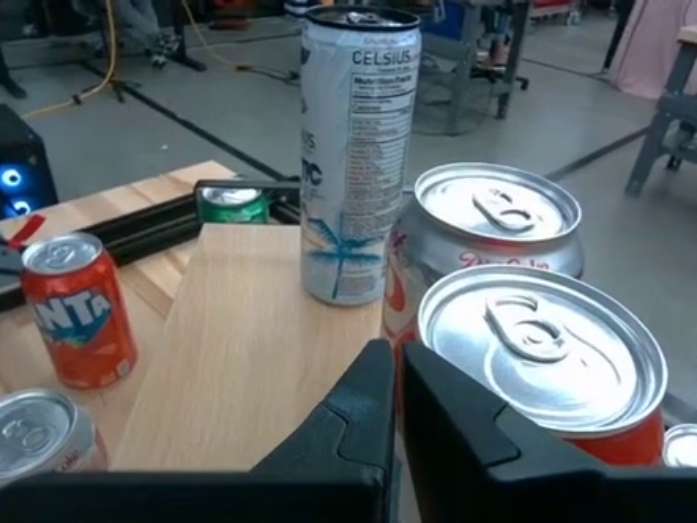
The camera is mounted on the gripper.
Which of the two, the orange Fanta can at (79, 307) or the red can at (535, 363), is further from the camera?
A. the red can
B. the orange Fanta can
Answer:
B
